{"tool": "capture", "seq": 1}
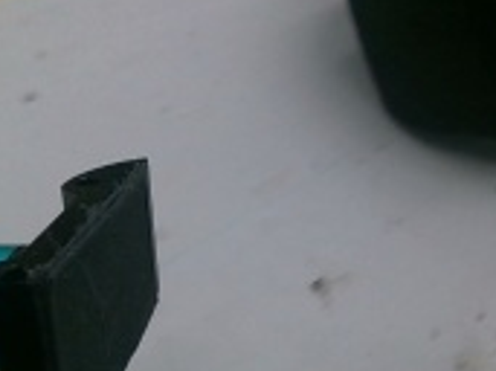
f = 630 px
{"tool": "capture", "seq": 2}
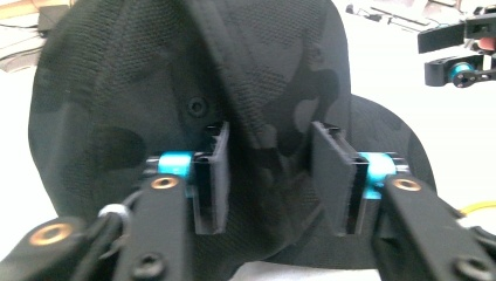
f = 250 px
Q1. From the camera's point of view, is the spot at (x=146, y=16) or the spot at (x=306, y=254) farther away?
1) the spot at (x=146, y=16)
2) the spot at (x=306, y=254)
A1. 2

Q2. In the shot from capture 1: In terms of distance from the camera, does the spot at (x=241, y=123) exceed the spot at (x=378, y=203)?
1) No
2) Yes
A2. 2

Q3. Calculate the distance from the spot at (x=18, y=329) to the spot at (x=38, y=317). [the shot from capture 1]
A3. 0.3 cm.

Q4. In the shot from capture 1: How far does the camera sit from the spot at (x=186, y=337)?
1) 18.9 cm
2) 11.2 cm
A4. 1

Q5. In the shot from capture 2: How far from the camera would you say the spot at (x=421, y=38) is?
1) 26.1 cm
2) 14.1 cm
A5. 1

